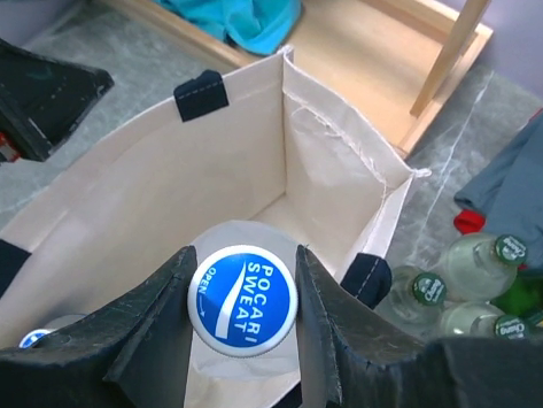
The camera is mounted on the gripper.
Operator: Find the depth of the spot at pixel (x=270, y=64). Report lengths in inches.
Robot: 13 inches
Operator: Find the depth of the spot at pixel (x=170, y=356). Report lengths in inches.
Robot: 4 inches
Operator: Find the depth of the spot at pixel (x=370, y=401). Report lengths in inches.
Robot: 2 inches
